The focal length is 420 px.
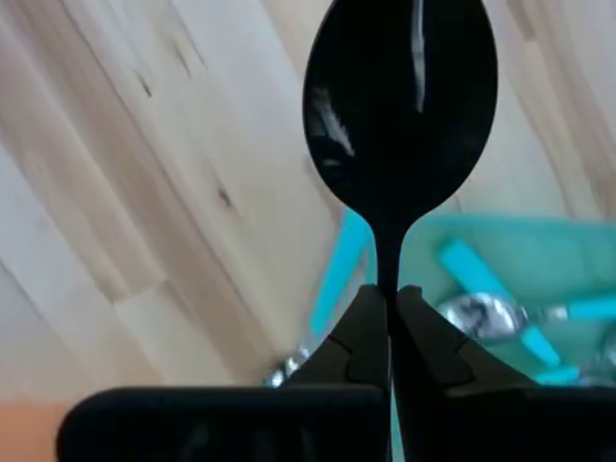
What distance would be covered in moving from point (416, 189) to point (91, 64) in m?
0.23

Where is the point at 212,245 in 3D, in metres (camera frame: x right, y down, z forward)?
(-0.059, 0.009, 0.265)

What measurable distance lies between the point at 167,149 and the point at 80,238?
0.08m

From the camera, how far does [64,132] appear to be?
25.5 cm

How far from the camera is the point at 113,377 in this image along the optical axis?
0.29m

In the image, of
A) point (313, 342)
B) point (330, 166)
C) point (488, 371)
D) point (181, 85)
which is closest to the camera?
point (488, 371)

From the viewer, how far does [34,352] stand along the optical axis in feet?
0.96

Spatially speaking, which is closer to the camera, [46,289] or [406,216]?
[406,216]

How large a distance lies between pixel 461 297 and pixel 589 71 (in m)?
0.15

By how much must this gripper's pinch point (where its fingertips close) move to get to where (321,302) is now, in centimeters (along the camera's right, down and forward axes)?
(-1.2, 2.6, 15.4)

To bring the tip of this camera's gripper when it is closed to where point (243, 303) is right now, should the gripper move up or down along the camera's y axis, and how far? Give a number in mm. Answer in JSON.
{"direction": "down", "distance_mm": 28}

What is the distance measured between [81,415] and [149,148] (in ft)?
0.78

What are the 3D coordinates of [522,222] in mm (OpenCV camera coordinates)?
(133, -5, 246)

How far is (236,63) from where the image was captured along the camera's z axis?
0.784 feet

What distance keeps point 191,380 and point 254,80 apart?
0.20 metres

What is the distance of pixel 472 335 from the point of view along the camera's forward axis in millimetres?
256

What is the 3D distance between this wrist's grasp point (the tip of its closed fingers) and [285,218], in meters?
0.16

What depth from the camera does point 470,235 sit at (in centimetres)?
25.0

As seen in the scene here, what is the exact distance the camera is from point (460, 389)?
0.06 meters

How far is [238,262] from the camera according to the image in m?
0.27

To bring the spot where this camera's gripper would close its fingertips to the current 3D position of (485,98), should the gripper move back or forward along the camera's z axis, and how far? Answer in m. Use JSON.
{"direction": "back", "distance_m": 0.020}

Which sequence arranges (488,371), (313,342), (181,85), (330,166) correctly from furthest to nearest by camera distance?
(313,342) → (181,85) → (330,166) → (488,371)

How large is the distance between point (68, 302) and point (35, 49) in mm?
152

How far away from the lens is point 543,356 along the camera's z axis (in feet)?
0.85

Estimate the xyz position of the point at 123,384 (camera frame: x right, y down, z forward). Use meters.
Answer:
(-0.125, 0.105, 0.293)

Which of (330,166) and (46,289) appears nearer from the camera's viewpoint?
(330,166)

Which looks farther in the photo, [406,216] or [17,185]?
[17,185]
